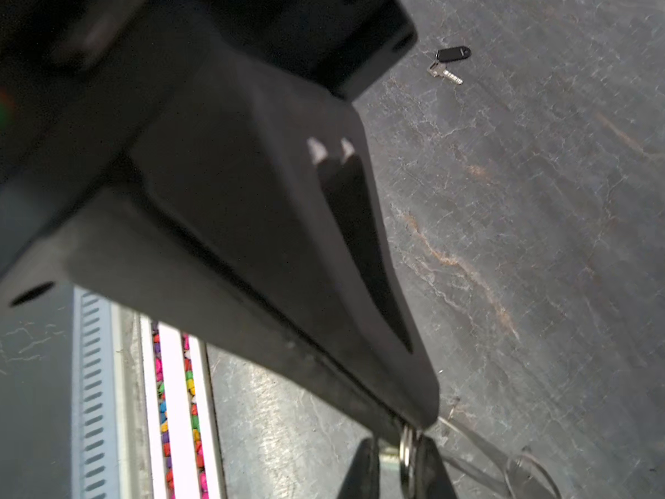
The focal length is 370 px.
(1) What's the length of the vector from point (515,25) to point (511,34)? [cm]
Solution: ~1.8 cm
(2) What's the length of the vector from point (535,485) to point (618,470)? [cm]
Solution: ~7.1 cm
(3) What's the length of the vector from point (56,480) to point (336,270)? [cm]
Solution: ~46.2 cm
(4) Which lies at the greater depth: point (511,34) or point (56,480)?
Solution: point (511,34)
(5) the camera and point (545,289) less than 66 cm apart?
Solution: yes
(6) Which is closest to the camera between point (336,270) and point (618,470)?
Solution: point (336,270)
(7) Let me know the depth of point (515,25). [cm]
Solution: ~49.2 cm
